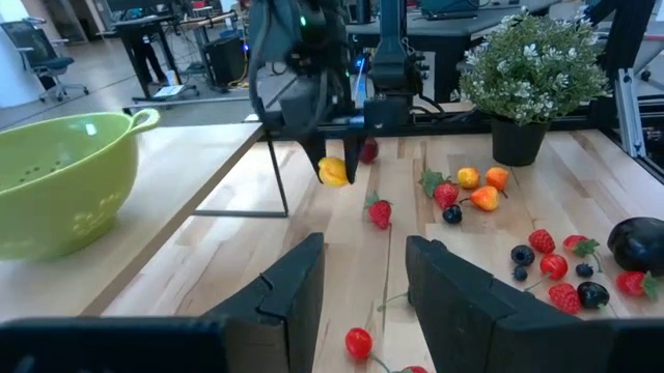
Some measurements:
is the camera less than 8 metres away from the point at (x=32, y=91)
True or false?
true
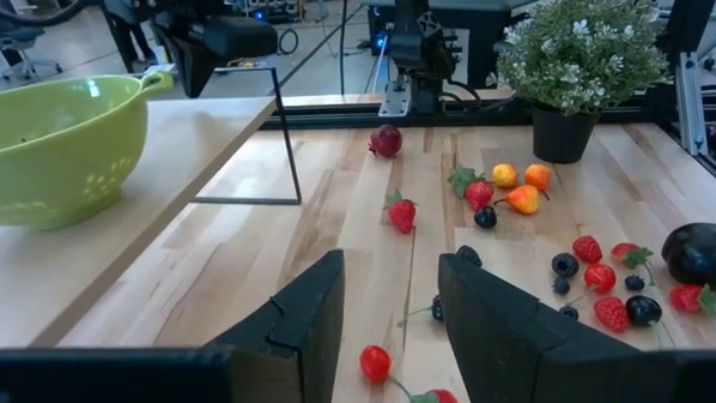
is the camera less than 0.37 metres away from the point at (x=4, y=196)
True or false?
true
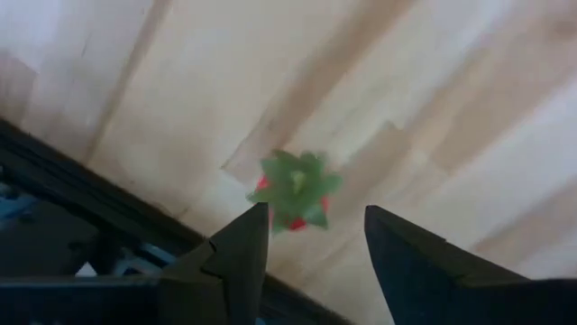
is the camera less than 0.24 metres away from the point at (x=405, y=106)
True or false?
true
